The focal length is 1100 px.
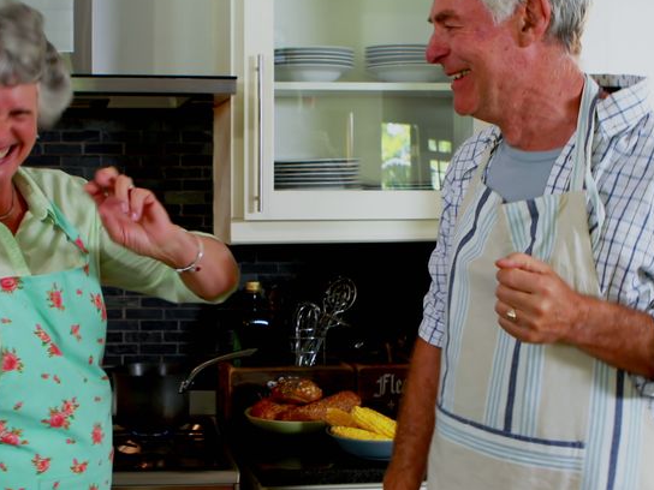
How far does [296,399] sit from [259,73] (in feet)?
2.62

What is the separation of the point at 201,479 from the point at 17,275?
0.94m

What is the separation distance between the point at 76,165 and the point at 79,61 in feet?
1.48

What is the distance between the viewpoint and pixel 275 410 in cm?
270

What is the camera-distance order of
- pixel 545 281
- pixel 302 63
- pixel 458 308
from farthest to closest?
pixel 302 63, pixel 458 308, pixel 545 281

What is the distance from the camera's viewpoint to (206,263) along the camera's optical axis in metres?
1.72

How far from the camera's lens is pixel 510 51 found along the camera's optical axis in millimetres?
1619

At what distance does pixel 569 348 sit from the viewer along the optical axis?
1548 mm

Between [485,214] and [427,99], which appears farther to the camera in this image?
[427,99]

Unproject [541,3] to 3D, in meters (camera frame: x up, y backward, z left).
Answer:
(0.34, -1.60, -0.30)

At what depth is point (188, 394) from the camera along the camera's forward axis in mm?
2911

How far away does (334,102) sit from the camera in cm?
271

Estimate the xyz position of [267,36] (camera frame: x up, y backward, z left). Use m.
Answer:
(0.49, -2.58, 0.14)

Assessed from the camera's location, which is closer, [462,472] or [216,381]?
[462,472]

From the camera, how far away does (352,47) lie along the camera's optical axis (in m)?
2.74

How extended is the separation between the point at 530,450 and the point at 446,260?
1.24 ft

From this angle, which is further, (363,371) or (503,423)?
(363,371)

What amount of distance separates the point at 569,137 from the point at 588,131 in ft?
0.24

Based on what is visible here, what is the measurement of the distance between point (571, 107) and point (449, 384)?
448 mm

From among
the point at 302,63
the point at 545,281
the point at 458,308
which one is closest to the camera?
the point at 545,281

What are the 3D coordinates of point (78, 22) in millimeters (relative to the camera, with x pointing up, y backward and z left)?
(527, -2569, 584)

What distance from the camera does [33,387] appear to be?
1.62 meters

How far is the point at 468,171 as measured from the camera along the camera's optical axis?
5.94ft
